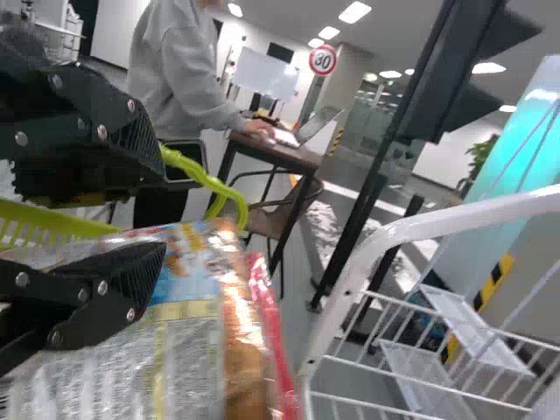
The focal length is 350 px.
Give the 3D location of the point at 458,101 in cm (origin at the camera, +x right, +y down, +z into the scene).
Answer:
(82.8, -50.8, 162.1)

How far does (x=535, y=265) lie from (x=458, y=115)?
78.9 centimetres

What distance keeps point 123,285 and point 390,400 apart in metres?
1.955

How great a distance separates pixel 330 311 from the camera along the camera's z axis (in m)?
0.284

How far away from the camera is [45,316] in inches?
4.39

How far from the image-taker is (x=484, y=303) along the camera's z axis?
182.7 cm

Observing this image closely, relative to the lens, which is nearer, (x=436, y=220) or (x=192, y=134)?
(x=436, y=220)

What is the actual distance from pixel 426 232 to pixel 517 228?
1.822 meters

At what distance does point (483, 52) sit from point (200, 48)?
1229 mm

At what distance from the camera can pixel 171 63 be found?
3.981ft

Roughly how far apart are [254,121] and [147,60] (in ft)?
1.518

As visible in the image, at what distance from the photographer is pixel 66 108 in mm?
108

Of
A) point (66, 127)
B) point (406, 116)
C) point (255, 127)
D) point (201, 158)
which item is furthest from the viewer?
point (406, 116)

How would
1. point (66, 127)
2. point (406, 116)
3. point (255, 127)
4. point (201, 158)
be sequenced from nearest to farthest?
point (66, 127) < point (201, 158) < point (255, 127) < point (406, 116)

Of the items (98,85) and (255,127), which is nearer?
(98,85)

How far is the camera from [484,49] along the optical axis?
1.517 meters

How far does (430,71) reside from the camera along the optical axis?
1.596 m

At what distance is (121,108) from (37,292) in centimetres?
6.9

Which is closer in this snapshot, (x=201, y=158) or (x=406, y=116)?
(x=201, y=158)

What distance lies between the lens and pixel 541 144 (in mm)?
1676

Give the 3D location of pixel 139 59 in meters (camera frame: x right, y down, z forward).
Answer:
(-0.544, -0.564, 1.292)

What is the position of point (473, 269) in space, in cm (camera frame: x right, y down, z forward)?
(108.4, 35.5, 195.7)

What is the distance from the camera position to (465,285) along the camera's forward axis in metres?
2.008
